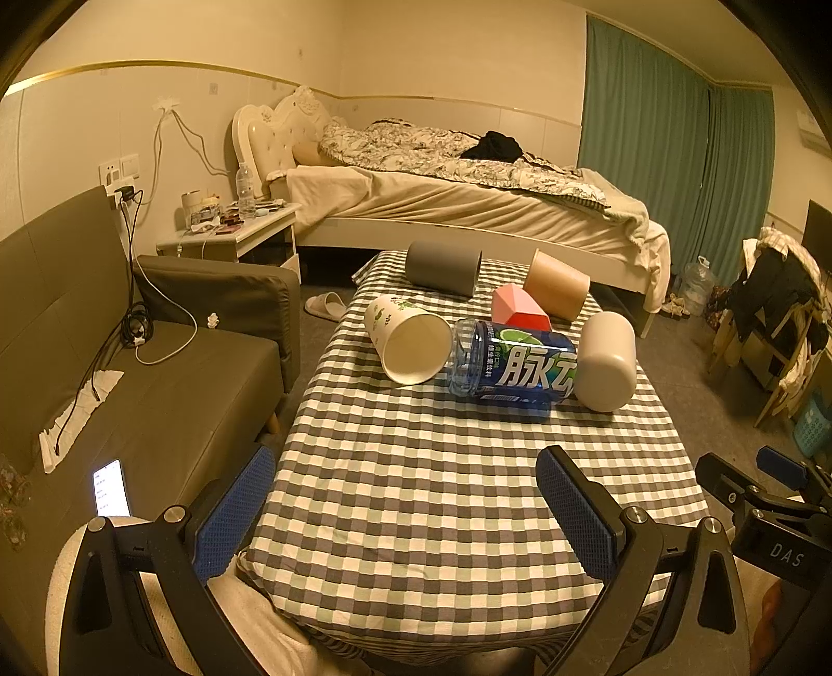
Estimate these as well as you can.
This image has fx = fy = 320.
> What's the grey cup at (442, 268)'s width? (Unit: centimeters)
Roughly 6.6 cm.
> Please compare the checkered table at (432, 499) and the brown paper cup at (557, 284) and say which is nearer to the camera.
It looks like the checkered table is nearer.
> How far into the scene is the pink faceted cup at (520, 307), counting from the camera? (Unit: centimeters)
That's 31.3 cm.
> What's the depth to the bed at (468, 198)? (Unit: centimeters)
Approximately 117.5 cm.
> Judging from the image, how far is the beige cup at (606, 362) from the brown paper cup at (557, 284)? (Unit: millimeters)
Looks like 165 mm.
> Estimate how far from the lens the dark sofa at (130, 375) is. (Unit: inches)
Estimated at 21.5 in.
